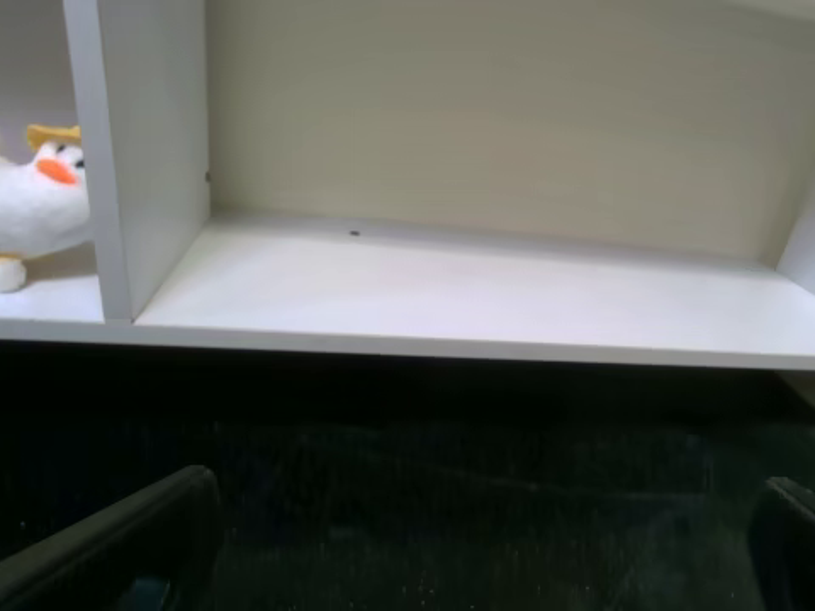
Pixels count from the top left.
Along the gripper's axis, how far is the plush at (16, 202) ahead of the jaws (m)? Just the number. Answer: 0.203
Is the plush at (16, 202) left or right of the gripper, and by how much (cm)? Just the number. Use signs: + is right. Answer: -25.0
